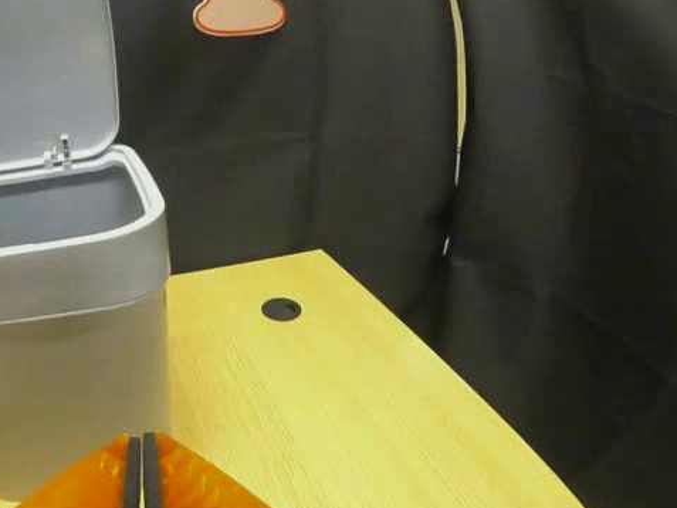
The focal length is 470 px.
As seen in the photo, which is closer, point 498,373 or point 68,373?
point 68,373

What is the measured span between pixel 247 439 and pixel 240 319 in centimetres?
20.6

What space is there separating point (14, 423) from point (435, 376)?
43.5cm

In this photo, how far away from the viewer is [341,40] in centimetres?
62.6

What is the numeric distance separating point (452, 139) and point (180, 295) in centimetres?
53.9

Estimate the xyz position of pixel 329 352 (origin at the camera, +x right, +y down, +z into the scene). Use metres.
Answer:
(-0.005, 0.129, 0.530)

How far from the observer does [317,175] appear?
2.360ft

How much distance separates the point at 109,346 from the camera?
0.737 ft

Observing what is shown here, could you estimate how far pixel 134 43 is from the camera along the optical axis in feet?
1.526

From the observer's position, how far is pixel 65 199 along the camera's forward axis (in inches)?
12.78

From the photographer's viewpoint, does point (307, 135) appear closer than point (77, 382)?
No

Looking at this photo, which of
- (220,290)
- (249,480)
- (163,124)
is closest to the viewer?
(249,480)

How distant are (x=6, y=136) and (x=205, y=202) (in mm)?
363

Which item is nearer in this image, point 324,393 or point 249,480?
point 249,480

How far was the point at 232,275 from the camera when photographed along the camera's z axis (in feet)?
2.162

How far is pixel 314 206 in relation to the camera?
0.746 meters

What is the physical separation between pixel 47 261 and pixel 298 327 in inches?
16.08

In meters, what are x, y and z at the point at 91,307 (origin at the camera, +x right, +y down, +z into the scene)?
(-0.124, 0.032, 0.205)

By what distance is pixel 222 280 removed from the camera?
64.1cm

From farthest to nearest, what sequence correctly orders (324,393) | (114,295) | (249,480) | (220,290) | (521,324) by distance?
(521,324)
(220,290)
(324,393)
(249,480)
(114,295)

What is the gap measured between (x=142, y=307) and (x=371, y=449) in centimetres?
28.9

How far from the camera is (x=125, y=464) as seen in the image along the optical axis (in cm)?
10.6

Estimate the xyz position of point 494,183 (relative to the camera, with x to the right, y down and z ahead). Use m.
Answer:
(0.255, -0.115, 0.678)
